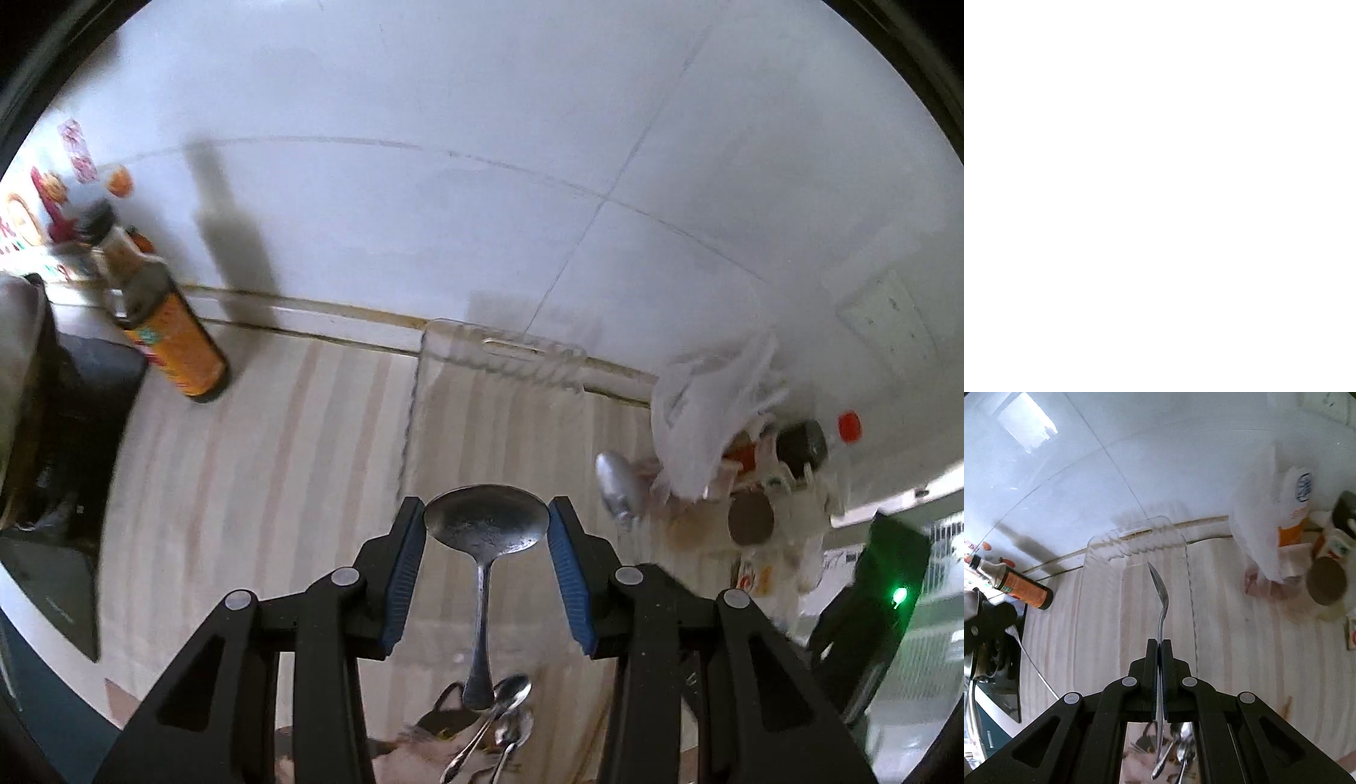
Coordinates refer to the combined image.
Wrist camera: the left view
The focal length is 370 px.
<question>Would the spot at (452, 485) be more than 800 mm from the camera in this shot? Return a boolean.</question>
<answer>False</answer>
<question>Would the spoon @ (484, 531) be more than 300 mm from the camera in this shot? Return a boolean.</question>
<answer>False</answer>
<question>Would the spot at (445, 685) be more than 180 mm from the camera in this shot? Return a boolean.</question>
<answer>True</answer>
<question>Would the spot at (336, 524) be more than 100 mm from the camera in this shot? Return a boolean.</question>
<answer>True</answer>
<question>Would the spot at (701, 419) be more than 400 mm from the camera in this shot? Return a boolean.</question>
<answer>False</answer>
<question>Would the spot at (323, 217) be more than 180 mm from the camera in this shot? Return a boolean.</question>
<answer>True</answer>
